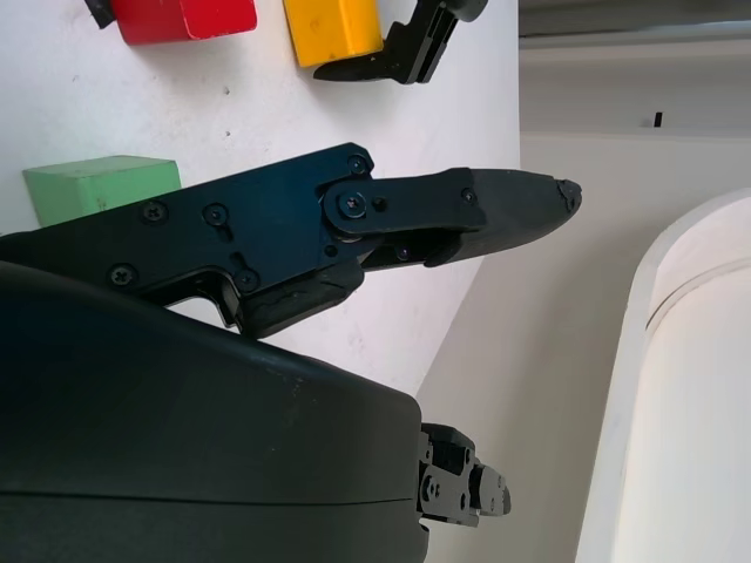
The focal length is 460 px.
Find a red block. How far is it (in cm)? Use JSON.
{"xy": [147, 20], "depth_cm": 21.7}
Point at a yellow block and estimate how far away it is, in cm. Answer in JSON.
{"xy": [332, 29], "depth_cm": 31.2}
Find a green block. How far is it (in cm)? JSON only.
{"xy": [72, 190], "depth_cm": 19.1}
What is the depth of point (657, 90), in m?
1.957
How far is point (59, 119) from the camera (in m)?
0.216
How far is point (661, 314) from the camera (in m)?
1.012
